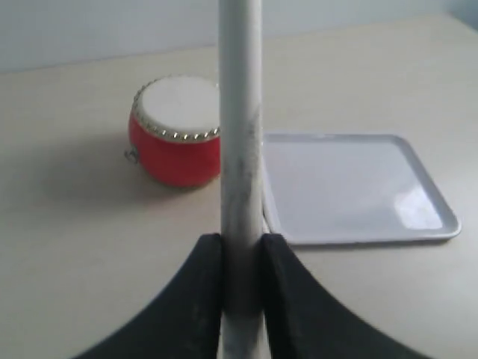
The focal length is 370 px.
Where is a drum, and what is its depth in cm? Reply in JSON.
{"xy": [173, 129], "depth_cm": 40.3}
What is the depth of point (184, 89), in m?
0.449
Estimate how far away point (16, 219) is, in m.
0.422
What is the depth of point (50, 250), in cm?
40.2
